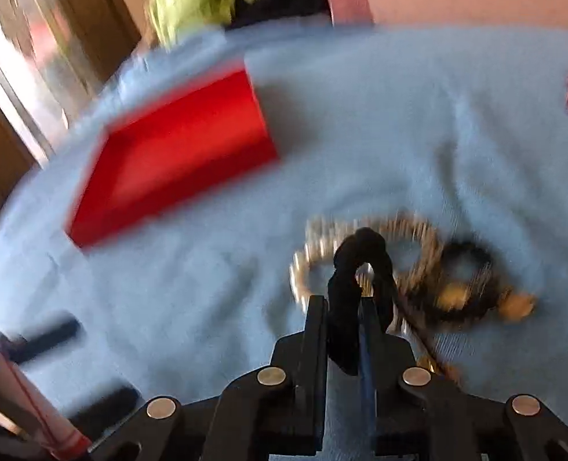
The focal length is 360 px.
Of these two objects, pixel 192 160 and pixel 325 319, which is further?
pixel 192 160

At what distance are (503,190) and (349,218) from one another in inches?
4.33

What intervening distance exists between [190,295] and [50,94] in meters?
1.108

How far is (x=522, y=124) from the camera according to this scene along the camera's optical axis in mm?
238

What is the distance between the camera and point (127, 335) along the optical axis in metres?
0.240

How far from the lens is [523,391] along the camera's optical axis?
123 millimetres

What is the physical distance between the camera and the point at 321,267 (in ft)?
0.726

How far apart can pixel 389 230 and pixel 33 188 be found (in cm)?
63.8

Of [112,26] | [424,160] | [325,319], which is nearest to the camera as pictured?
[325,319]

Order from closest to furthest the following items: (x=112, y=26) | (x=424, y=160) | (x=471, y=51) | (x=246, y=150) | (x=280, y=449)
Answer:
(x=280, y=449) → (x=424, y=160) → (x=246, y=150) → (x=471, y=51) → (x=112, y=26)

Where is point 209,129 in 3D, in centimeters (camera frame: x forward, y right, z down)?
(41.9, -9.4, -12.2)

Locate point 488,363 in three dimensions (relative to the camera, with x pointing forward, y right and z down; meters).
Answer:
(0.141, 0.095, 0.066)

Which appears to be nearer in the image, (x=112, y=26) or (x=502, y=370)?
(x=502, y=370)

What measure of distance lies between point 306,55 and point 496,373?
0.504 metres

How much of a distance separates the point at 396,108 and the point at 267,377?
11.95 inches

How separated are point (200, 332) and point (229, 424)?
166 mm

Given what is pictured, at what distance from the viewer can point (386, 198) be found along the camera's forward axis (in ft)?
0.796

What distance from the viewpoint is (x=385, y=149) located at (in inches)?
11.01

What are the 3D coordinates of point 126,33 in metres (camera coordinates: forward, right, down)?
(1.085, -0.617, -0.712)

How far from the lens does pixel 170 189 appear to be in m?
0.318

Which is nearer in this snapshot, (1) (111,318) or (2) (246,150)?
(1) (111,318)

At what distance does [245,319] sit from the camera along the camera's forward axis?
0.700 ft

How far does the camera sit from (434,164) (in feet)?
0.810
